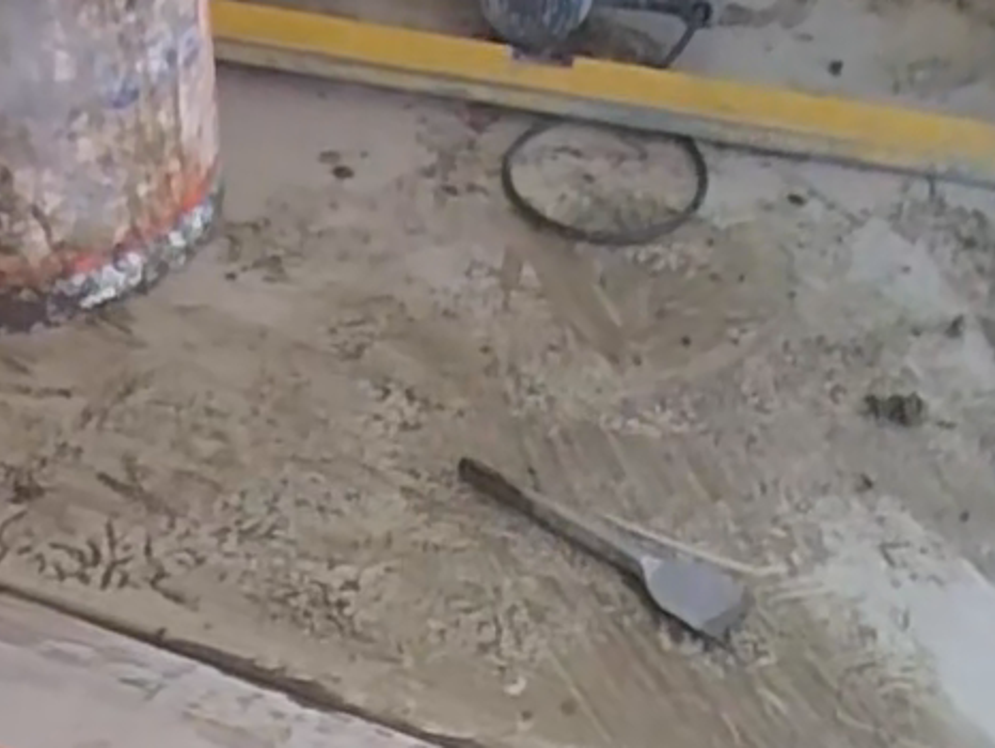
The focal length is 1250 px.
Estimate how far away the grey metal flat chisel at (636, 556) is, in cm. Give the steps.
Opposite edges: (465, 457), (732, 628)
Real size: about 16.5 cm
Apparent size = sqrt((732 - 465)^2 + (628 - 457)^2) = 317 px
Depth = focal length * real size / apparent size = 1250 * 16.5 / 317 = 65.1 cm
